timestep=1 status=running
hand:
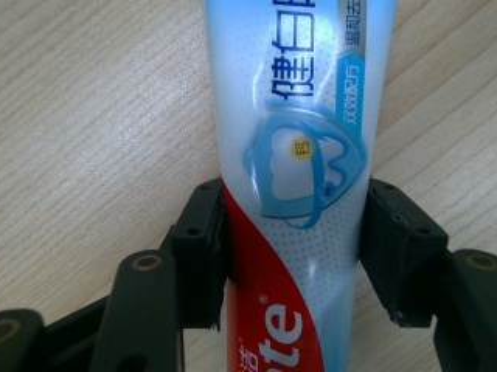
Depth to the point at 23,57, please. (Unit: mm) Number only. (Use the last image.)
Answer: 103
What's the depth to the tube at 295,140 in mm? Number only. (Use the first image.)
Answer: 70
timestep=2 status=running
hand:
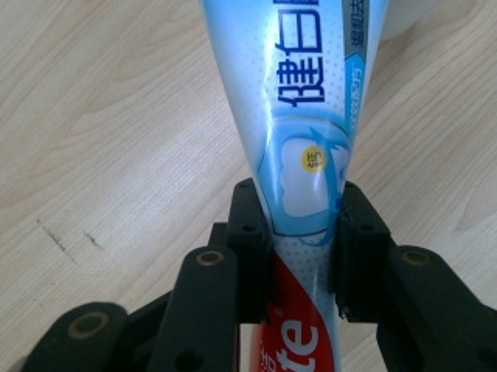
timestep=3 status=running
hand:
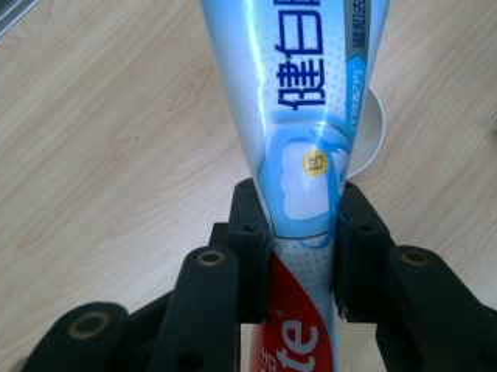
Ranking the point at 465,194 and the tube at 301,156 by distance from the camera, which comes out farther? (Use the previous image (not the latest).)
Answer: point at 465,194
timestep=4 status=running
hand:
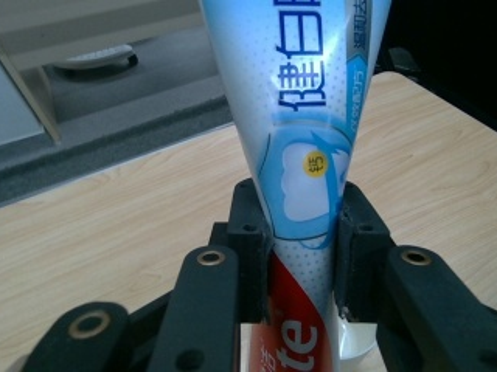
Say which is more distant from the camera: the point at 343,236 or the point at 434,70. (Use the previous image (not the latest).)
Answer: point at 434,70
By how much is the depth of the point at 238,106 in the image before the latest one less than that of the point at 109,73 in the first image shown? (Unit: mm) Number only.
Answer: 20
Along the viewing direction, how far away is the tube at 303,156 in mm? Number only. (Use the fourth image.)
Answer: 81
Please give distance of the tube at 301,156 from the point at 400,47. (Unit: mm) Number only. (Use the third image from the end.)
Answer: 175
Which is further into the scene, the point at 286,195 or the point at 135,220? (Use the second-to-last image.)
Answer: point at 135,220
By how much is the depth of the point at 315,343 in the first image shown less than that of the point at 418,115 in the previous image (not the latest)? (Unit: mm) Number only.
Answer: 221
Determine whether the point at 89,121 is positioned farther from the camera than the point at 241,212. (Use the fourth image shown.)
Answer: Yes.
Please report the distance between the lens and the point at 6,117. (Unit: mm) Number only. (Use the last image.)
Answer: 1341
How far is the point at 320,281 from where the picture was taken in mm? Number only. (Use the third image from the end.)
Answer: 85
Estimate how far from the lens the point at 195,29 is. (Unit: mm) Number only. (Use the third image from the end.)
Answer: 224
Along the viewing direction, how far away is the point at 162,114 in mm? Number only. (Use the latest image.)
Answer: 1574
